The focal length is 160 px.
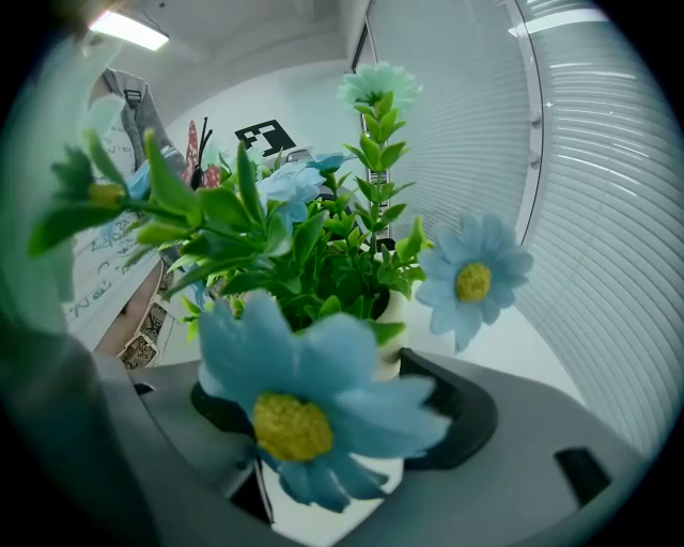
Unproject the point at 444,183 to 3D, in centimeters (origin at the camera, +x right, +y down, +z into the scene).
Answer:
(45.1, -38.7, 60.1)

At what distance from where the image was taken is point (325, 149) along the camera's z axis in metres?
1.810

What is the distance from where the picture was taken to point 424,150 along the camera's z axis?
2.147ft

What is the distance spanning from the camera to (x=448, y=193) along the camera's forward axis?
0.597 metres

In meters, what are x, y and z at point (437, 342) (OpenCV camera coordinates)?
(0.179, 0.137, 0.265)

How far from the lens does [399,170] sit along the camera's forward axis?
99.8 cm

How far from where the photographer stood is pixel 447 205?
625mm

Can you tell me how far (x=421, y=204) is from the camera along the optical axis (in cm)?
84.4

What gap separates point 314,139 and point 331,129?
25.0 cm

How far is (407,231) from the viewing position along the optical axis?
3.638 feet

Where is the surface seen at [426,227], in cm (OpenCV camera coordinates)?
(47.7, -24.4, 84.1)

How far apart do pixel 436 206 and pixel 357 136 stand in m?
1.738

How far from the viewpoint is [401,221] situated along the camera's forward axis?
1184 millimetres

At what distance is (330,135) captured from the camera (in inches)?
67.14

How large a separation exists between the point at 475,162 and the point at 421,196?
1.381 ft

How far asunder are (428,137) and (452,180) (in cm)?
27.1
